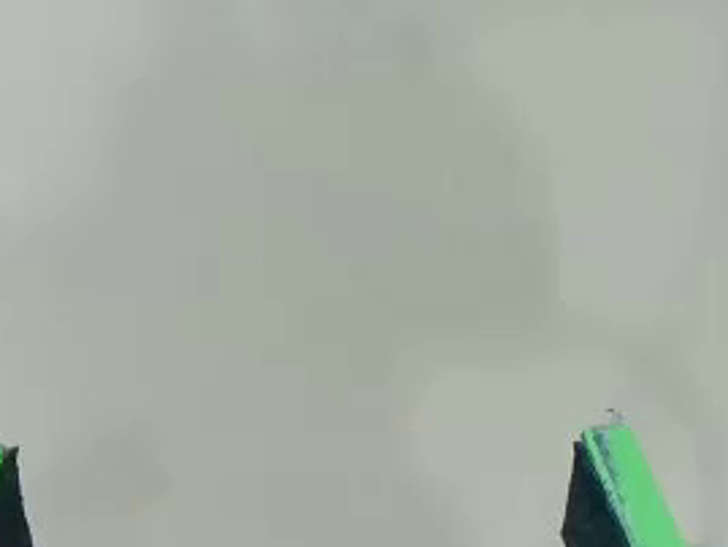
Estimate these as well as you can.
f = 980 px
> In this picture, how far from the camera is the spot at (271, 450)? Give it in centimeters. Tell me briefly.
Approximately 25.6 cm.
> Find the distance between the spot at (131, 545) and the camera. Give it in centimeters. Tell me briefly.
25.7 cm or so.
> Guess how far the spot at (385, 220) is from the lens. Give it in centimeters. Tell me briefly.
Looks like 25.6 cm.
